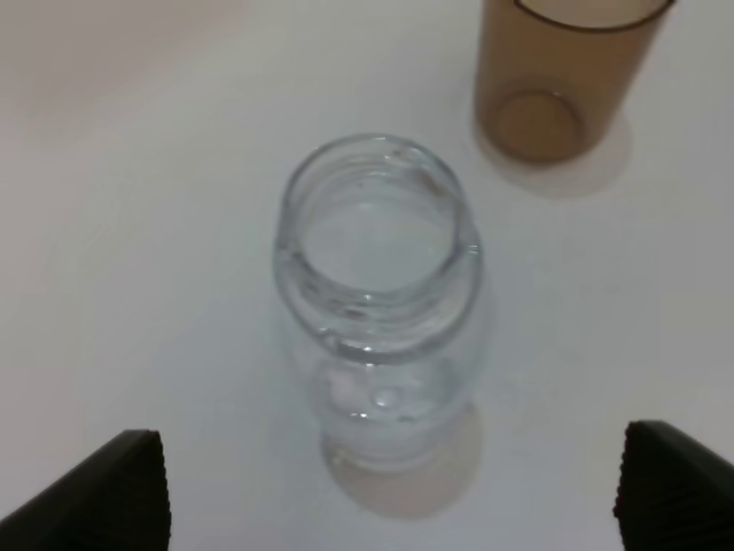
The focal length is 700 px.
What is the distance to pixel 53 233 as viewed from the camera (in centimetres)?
27.3

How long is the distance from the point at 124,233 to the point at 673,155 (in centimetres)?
21.2

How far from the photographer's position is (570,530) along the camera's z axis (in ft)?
0.711

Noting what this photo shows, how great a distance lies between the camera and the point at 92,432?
241 millimetres

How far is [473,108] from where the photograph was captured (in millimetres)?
290

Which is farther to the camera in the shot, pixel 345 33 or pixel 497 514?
pixel 345 33

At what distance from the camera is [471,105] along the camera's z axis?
28.6 centimetres

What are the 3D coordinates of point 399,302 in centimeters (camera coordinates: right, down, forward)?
(1.2, 1.1, 25.0)

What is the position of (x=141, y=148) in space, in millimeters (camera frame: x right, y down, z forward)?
(-91, -50, 286)

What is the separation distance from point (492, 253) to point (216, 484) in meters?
0.126

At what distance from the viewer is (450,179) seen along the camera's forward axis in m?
0.272

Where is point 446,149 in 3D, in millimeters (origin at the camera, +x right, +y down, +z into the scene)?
(32, -48, 276)

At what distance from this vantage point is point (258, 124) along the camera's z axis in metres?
0.287

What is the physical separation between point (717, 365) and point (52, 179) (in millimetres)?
256

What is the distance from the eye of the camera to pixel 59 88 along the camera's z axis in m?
0.301

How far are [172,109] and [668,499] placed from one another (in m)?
0.249

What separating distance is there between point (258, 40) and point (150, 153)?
0.069 metres

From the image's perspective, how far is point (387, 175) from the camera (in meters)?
0.277

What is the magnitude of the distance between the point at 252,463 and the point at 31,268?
115mm

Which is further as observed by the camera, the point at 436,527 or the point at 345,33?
the point at 345,33
